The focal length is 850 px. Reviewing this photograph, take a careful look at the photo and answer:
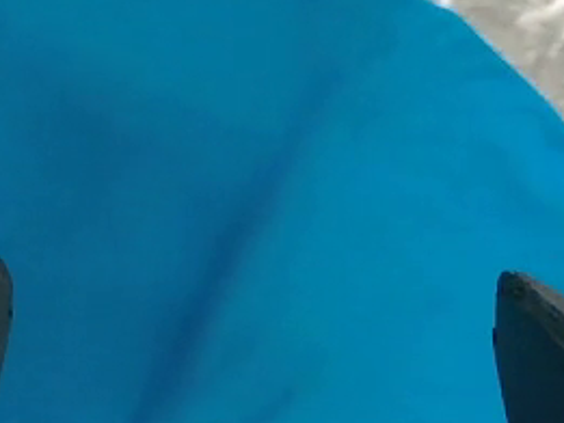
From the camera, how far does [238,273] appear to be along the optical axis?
0.29 m

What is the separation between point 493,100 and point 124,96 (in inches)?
5.84

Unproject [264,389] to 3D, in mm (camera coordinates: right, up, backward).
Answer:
(-6, -64, -309)

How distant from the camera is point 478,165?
332 millimetres

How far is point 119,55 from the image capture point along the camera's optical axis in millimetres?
253

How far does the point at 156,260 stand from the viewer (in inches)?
10.85

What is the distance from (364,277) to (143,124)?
106 millimetres

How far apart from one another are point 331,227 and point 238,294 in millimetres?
42

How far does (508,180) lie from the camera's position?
34.2 cm

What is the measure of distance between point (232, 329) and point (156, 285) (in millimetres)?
34

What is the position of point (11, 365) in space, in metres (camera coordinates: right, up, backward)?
(-0.083, -0.047, -0.259)

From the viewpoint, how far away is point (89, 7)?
9.65 inches

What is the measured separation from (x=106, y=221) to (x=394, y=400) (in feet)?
0.48

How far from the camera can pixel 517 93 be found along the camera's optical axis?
332 mm

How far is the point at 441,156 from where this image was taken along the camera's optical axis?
322 mm

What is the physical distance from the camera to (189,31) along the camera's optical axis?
0.26 meters

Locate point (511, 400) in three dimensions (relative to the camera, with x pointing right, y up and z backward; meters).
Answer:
(0.038, -0.031, -0.140)

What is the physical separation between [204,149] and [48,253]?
0.06m

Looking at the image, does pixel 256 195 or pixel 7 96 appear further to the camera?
pixel 256 195

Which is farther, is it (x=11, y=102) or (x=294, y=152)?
(x=294, y=152)
